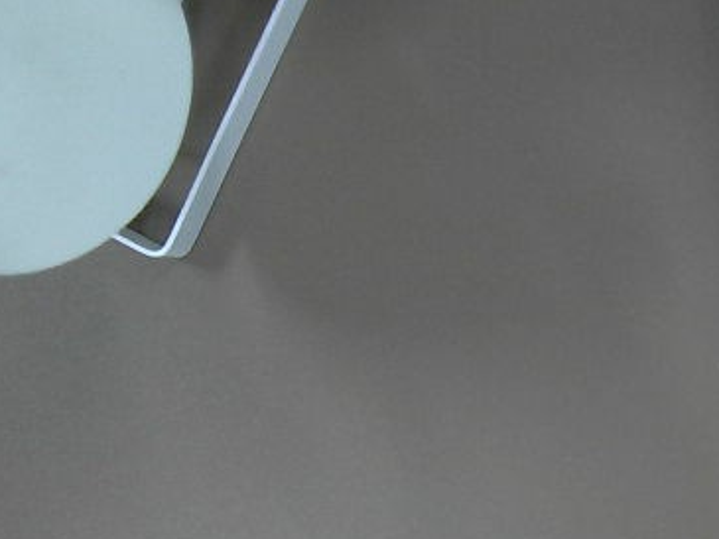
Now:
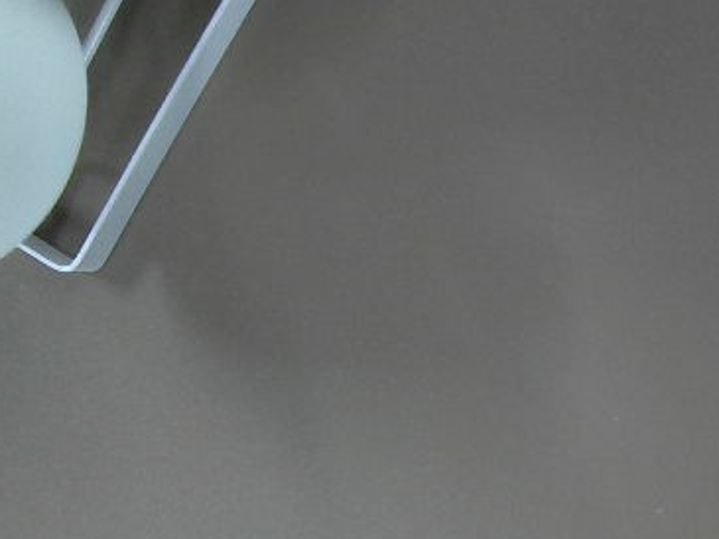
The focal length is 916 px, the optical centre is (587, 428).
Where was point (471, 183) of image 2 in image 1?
[558, 134]
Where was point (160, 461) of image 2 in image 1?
[262, 443]
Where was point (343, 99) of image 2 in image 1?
[422, 57]
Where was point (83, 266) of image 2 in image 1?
[173, 251]
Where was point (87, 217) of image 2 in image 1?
[174, 201]
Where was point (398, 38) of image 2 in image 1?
out of view
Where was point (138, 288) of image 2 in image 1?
[228, 268]
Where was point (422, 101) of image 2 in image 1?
[502, 53]
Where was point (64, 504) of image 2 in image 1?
[169, 494]
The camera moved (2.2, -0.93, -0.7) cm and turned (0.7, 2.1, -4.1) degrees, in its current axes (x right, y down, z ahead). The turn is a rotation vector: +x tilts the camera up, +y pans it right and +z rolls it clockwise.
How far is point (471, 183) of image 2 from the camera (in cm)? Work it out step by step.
In image 1: (558, 134)
Lens distortion: small
Corrected for the turn = (558, 134) rotated by (-0.7, -2.1, 4.1) degrees = (545, 143)
Disparity in x = 545 - 471 = 74 px
Pixels from centre = 545 - 587 = -42 px
Depth = (focal length * move right - pixels from centre * move ahead) / disparity = (916 * 2.2 - (-42) * (-0.7)) / 74 = (2015.2 - 29.4) / 74 = 1985.8 / 74 = 26.8 cm
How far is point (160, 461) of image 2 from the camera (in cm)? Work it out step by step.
In image 1: (262, 443)
Lens distortion: small
Corrected for the turn = (262, 443) rotated by (-0.7, -2.1, 4.1) degrees = (223, 430)
Disparity in x = 223 - 160 = 63 px
Pixels from centre = 223 - 587 = -364 px
Depth = (focal length * move right - pixels from centre * move ahead) / disparity = (916 * 2.2 - (-364) * (-0.7)) / 63 = (2015.2 - 254.8) / 63 = 1760.4 / 63 = 27.9 cm
